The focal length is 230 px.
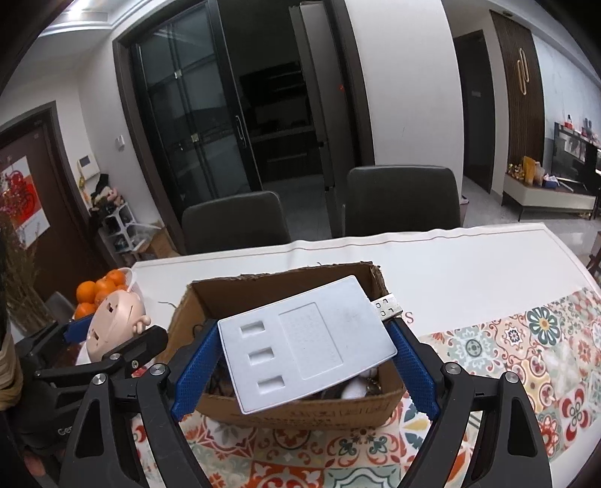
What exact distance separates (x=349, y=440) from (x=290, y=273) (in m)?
0.222

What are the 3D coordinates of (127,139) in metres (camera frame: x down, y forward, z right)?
(-0.867, 1.146, -1.283)

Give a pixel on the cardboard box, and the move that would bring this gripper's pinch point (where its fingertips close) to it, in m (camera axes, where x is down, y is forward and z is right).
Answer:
(293, 411), offset (0.084, 0.024, -0.009)

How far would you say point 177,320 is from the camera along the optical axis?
0.763ft

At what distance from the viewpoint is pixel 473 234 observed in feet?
1.551

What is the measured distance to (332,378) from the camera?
8.9cm

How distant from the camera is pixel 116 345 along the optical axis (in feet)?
0.341

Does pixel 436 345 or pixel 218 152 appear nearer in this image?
pixel 436 345

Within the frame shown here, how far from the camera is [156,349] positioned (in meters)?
0.116

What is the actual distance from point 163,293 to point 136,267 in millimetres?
283

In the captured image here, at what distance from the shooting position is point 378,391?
238mm

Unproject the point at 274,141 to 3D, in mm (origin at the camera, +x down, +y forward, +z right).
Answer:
(-1618, 2890, -403)

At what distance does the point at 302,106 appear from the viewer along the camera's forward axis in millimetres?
2648

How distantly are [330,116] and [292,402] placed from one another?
58.93 inches

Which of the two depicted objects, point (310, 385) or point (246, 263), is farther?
point (246, 263)

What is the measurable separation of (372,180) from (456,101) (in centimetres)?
95.6

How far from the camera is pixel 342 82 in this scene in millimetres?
1082

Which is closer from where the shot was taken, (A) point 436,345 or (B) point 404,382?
(B) point 404,382

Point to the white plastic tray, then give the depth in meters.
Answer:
(304, 342), 0.099 meters
